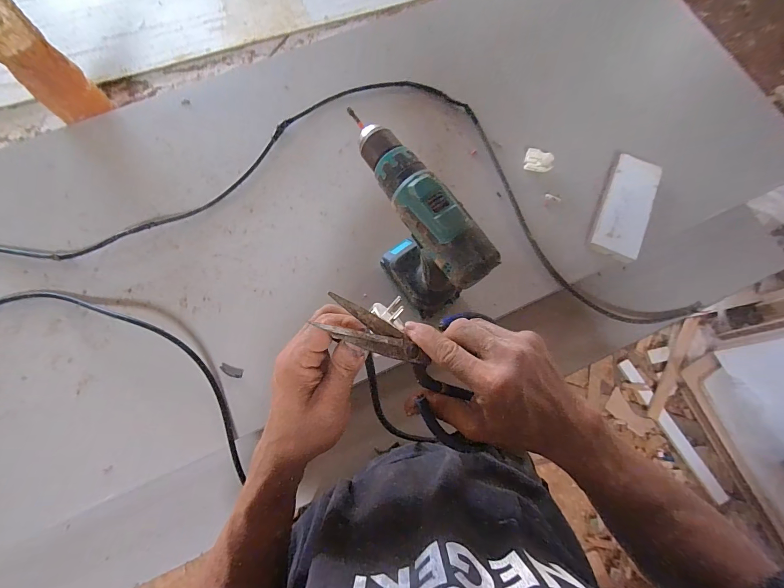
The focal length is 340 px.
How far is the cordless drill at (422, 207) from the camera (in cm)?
41.7
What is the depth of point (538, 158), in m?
0.56
